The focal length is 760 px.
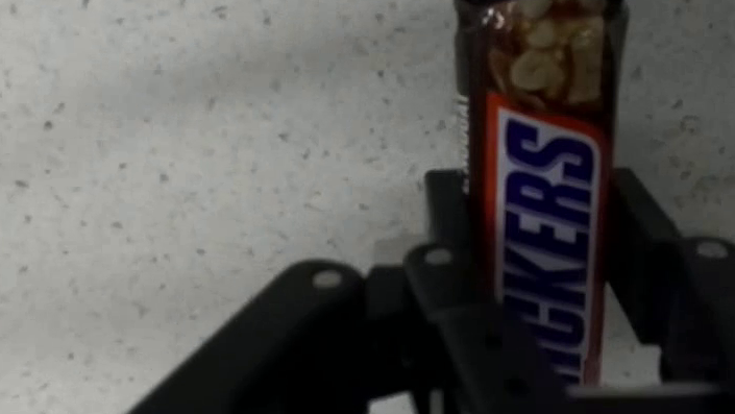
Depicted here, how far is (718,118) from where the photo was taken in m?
0.209

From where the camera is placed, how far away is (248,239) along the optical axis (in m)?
0.222

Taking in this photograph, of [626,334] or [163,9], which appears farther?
[626,334]

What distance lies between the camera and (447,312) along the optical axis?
0.349 ft

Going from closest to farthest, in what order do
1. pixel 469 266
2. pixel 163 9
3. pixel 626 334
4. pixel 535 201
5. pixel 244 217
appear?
1. pixel 469 266
2. pixel 535 201
3. pixel 163 9
4. pixel 244 217
5. pixel 626 334

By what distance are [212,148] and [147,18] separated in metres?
0.038

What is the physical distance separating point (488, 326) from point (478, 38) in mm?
61

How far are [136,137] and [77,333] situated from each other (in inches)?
2.66

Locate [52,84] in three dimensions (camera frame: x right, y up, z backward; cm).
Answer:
(-8.1, 3.2, -19.9)

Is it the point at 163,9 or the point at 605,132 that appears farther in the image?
the point at 163,9

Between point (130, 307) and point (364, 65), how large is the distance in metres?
0.101

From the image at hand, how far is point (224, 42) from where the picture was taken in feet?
0.640

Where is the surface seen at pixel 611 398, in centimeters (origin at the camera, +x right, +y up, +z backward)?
(3.1, -2.4, -9.7)

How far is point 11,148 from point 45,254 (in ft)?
0.108

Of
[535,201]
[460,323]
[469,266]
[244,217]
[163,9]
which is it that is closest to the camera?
[460,323]

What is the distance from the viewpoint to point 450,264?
0.413ft

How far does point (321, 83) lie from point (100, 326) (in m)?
0.101

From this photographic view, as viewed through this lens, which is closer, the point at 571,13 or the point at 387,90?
the point at 571,13

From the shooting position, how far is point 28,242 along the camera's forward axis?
22.0cm

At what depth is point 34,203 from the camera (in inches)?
8.46

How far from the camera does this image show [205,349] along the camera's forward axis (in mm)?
107

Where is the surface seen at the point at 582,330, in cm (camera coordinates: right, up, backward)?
(4.4, -2.5, -15.8)

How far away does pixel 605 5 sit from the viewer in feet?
0.446
